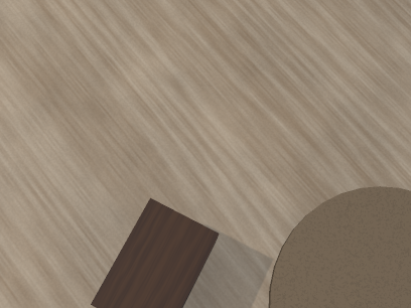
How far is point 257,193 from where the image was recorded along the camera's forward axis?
21.2cm

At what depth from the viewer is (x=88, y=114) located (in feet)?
0.719

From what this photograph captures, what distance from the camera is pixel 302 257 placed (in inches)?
7.93

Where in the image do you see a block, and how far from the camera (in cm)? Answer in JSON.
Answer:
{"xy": [155, 271], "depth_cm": 17.9}

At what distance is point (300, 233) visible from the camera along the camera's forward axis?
20.4cm

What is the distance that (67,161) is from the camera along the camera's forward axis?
21.3 cm

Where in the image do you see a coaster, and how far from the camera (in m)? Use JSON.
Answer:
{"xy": [390, 291], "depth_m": 0.199}

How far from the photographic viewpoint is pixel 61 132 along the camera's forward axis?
21.7cm

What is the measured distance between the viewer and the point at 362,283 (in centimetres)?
20.0
